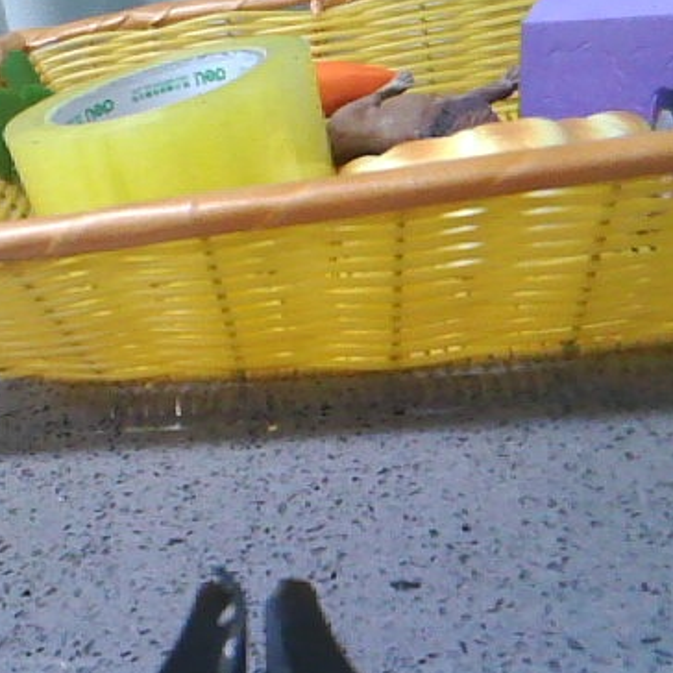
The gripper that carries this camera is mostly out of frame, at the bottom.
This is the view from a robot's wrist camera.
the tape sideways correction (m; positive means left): 0.020
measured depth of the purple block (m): 0.322
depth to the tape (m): 0.280
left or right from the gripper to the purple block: right
